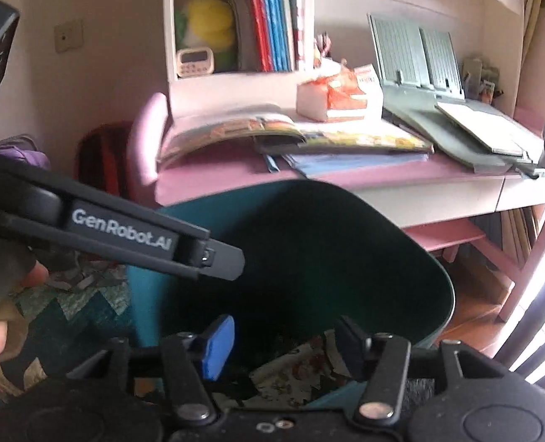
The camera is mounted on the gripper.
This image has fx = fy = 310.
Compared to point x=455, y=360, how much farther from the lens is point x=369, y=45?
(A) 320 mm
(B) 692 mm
(B) 692 mm
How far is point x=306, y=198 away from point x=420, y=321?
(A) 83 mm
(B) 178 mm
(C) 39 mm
(B) 178 mm
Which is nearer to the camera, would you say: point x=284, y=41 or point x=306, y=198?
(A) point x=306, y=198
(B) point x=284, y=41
(A) point x=306, y=198
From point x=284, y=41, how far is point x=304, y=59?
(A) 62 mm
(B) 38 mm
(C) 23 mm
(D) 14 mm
(A) 62 mm
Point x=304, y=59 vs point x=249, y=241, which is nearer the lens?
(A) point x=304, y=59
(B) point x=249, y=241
(B) point x=249, y=241
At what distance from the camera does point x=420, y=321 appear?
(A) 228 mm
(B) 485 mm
(A) 228 mm
